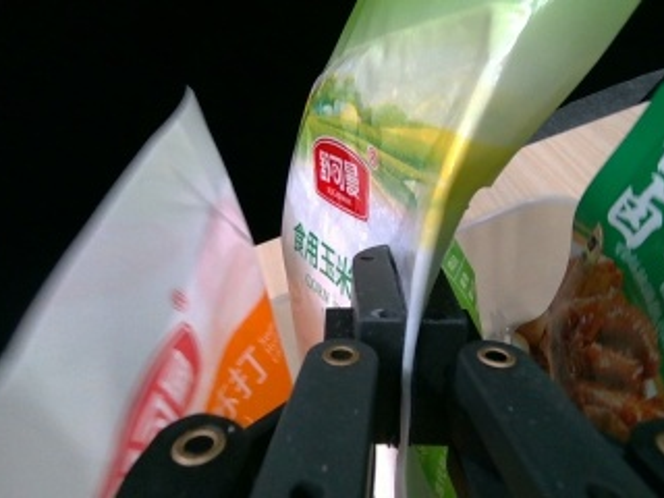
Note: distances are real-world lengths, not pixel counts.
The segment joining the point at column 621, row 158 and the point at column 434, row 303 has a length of 148 millimeters.
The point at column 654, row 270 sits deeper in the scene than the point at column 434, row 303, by 71 millimeters.
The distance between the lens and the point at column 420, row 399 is 80 millimeters.
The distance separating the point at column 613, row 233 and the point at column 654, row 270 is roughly 28 millimeters.
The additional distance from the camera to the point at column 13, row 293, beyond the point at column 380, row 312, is 874 millimeters.
